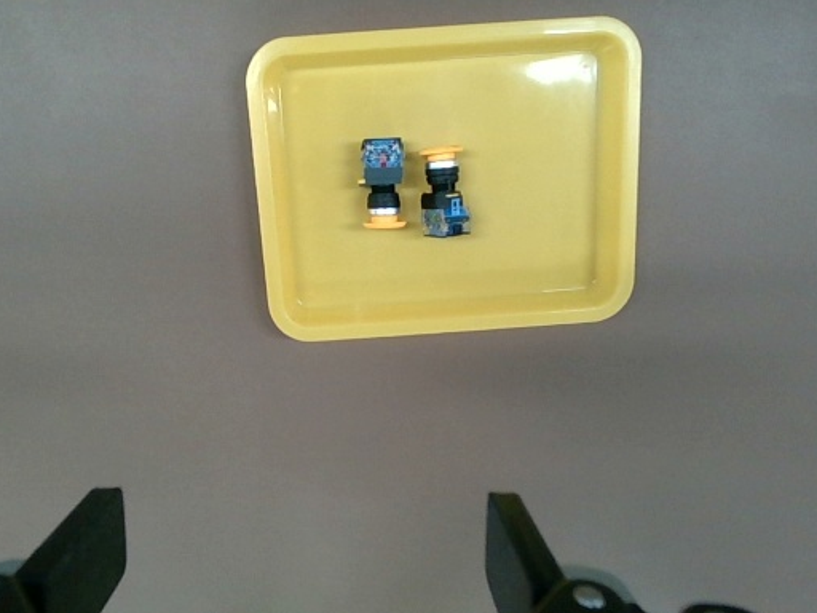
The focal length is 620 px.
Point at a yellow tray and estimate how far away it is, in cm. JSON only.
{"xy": [444, 315], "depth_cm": 57.1}
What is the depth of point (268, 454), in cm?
62.2
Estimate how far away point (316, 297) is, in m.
0.59
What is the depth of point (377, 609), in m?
0.66
